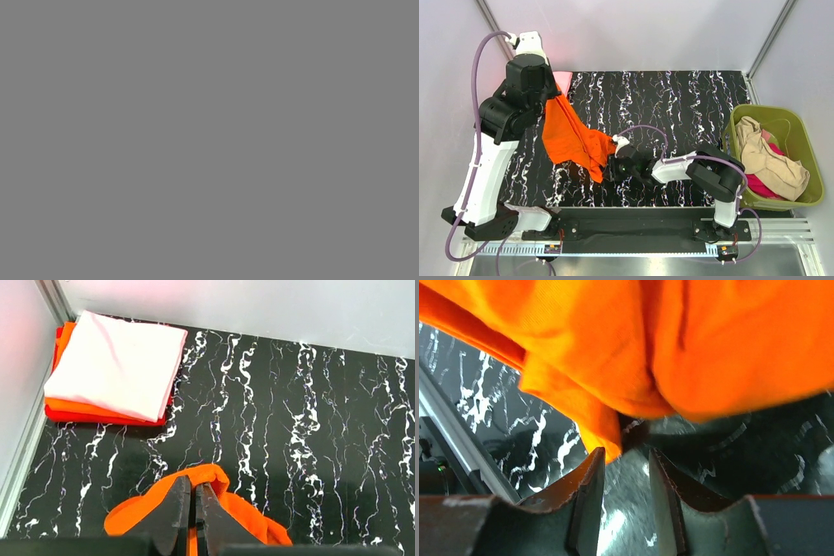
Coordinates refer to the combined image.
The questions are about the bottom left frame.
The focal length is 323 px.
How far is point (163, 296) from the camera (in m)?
0.651
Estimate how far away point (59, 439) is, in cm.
61.1
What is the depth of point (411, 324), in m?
0.630
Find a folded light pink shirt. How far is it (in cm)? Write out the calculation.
Location: (119, 359)
Edges: (65, 351), (175, 377)
Size in pixels = sqrt((175 - 65)^2 + (377 - 351)^2) = 113 px
Actual size: about 21.5 cm
Distance from the camera = focal length * actual size / size in pixels = 323 * 21.5 / 113 = 61.5 cm
